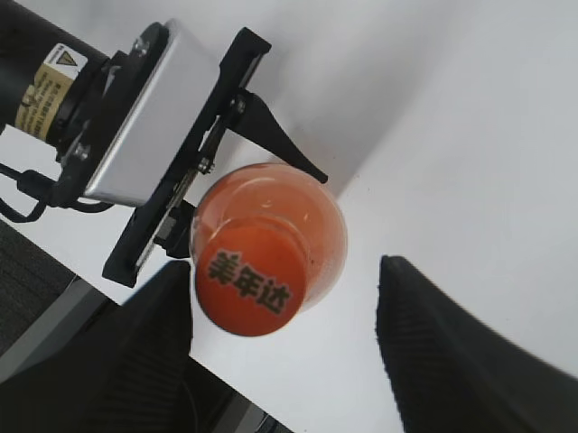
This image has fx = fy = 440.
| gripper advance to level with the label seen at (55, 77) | 11.9 cm |
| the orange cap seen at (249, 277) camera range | 10.7 cm |
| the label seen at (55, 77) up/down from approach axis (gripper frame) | Up by 3.9 cm |
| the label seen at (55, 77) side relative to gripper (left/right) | Left |
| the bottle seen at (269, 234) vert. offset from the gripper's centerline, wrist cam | Up by 2.1 cm |
